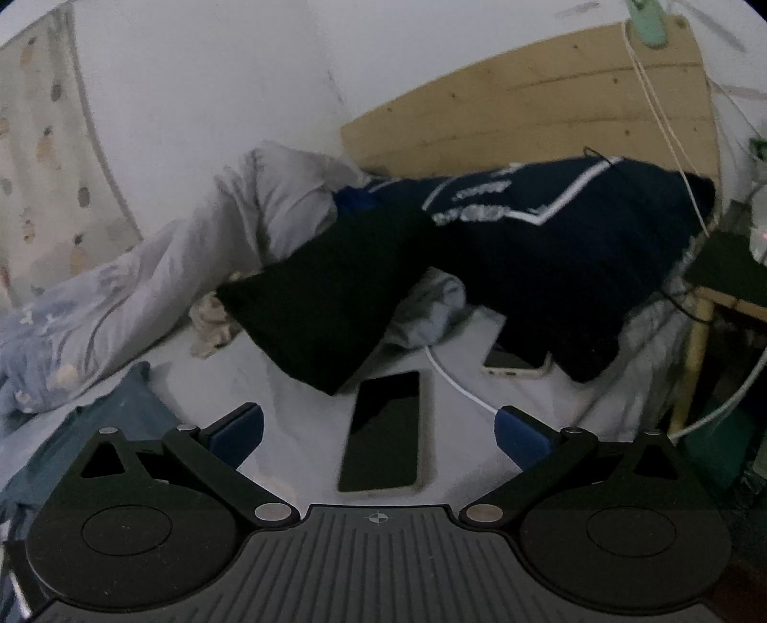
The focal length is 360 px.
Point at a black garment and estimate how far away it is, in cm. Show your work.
Pixel: (318, 310)
Opposite edges: (264, 351), (419, 209)
Apparent span = sqrt((419 - 264)^2 + (351 - 209)^2) = 210 px
Actual span: about 28.1 cm
Depth = focal length * actual span / apparent span = 360 * 28.1 / 210 = 48.2 cm
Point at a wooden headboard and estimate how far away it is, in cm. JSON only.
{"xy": [544, 100], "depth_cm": 60.1}
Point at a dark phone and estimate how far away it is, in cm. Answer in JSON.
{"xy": [382, 446], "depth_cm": 33.1}
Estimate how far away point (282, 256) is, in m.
1.02
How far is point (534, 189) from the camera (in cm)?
44.9
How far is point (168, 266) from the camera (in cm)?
81.7
